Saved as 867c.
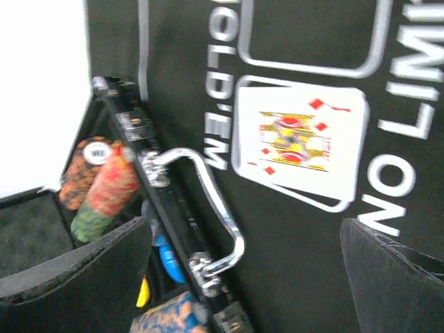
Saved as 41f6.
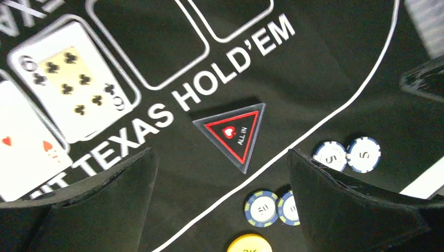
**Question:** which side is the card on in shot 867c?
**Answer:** right

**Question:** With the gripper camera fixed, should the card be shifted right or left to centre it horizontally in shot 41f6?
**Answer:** right

